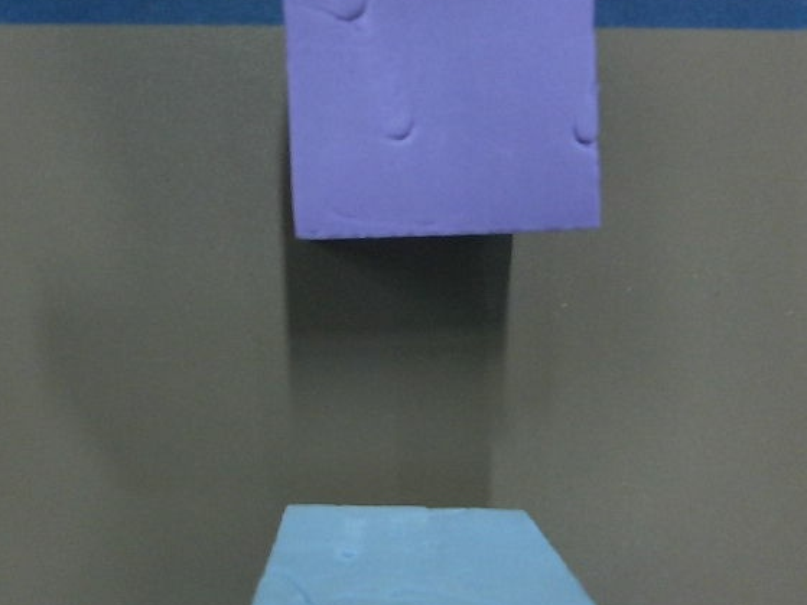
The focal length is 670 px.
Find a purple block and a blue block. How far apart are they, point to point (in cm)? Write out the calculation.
Purple block: at (443, 93), depth ≈ 13.0 cm
Blue block: at (423, 576), depth ≈ 12.2 cm
Gap across the image ≈ 9.1 cm
Depth gap = 13.0 - 12.2 = 0.8 cm
Distance = √(gap across the image² + depth gap²) = √(9.1² + 0.8²) = 9.1 cm
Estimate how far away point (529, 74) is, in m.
0.130
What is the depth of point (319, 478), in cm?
19.5
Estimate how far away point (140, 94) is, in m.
0.184
